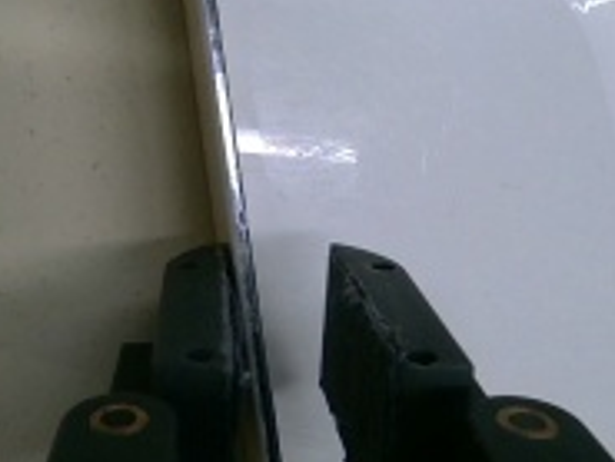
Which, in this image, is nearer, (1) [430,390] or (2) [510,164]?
(1) [430,390]

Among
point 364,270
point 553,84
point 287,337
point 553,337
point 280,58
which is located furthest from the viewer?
point 553,84

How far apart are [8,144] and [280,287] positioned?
46mm

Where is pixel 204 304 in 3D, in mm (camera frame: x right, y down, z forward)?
(-12, 8, 82)

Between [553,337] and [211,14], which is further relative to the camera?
[553,337]

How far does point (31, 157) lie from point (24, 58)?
0.053ft

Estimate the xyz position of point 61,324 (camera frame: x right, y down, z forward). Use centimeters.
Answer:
(-3.6, 1.3, 10.1)

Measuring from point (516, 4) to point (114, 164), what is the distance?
0.115 metres

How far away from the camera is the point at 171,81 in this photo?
0.122 metres

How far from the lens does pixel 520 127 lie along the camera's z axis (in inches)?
6.81

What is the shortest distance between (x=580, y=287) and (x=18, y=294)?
12.6 cm

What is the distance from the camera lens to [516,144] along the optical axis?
171 millimetres

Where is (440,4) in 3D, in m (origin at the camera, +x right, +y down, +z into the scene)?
(0.029, -0.050, 0.167)

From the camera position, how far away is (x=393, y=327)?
7.9 centimetres

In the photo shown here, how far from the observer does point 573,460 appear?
65mm

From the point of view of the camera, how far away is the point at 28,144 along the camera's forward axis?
105mm

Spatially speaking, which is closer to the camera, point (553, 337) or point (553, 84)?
point (553, 337)

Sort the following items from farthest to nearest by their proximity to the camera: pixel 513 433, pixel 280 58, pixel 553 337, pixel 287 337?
pixel 553 337 → pixel 280 58 → pixel 287 337 → pixel 513 433

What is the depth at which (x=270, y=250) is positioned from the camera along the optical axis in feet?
0.372

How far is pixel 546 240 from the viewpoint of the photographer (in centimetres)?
16.9

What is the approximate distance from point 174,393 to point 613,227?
14.3 cm

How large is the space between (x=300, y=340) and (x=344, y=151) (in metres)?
0.043

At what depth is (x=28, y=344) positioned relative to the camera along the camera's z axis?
9.7 centimetres
